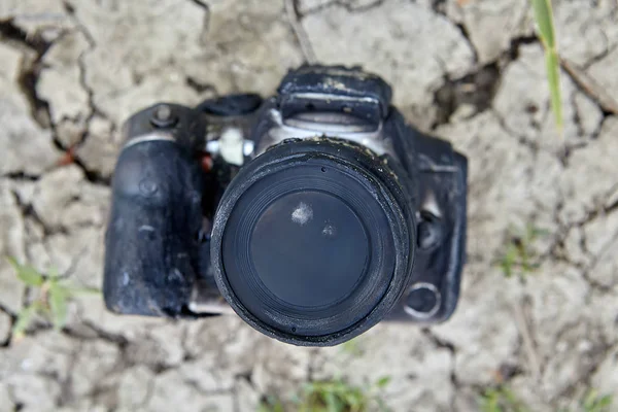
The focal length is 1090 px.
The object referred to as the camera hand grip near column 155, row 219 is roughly 8.0 cm long.
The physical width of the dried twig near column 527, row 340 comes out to 0.4 cm.
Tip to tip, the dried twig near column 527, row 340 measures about 3.8 cm.
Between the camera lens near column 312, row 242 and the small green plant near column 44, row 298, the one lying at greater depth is the small green plant.
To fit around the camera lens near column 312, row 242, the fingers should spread 7.1 cm.
